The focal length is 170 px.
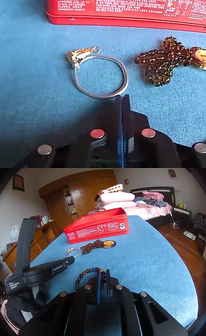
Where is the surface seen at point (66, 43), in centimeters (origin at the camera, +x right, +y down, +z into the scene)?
(-3.8, -4.2, 17.2)

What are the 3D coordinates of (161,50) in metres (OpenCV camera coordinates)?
(0.057, -0.032, 0.156)

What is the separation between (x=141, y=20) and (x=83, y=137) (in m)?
0.158

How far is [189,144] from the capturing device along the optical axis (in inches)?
4.35

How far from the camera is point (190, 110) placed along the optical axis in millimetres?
129

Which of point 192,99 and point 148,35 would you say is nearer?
point 192,99

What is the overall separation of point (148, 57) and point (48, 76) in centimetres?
9.2

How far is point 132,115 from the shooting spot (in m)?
0.097

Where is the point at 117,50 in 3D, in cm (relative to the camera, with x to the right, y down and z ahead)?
(1.5, -3.3, 16.8)

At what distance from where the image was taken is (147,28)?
0.197m

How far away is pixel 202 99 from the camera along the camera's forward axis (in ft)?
0.445

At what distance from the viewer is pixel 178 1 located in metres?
0.166

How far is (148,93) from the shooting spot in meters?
0.139

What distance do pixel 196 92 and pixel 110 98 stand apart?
0.261ft

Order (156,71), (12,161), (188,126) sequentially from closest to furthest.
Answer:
1. (12,161)
2. (188,126)
3. (156,71)

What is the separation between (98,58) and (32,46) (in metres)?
0.073

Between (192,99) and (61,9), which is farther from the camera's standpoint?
(61,9)

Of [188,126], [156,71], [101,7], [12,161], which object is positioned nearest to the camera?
[12,161]

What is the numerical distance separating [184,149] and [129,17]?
6.22 inches

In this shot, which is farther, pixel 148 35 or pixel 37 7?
pixel 37 7

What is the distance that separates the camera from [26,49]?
6.43 inches

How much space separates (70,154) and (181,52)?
14.5 cm

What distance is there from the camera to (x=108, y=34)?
184 millimetres
